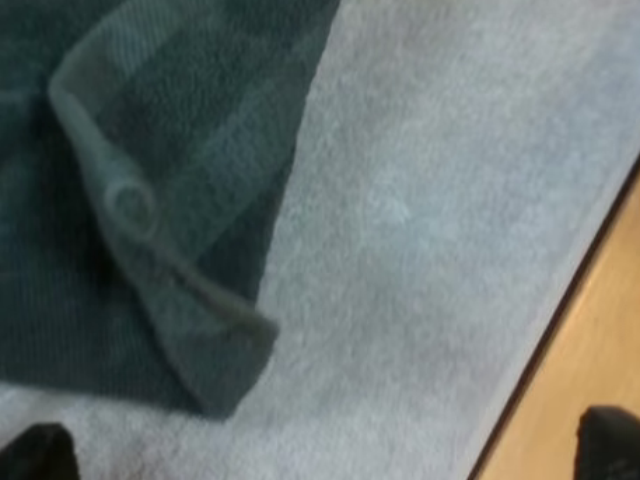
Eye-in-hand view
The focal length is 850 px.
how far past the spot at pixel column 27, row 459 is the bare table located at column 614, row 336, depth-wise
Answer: Approx. 25.3 centimeters.
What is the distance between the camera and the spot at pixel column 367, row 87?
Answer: Approx. 32.1 centimeters.
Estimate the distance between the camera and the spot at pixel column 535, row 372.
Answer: Approx. 32.3 centimeters.
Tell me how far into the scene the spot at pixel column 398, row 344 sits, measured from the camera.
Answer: Approx. 30.3 centimeters.
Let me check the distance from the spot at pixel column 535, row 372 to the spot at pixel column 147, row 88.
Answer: Approx. 17.5 centimeters.
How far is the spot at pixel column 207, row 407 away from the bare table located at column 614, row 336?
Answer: Approx. 16.7 centimeters.
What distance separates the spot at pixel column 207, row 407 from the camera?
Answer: Approx. 27.0 centimeters.
